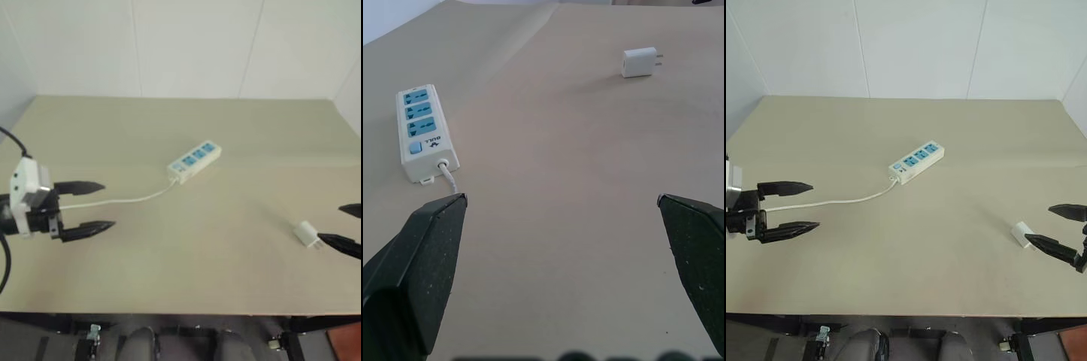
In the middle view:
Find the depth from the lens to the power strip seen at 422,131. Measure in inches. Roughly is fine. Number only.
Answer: 13
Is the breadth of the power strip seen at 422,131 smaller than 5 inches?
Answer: Yes.
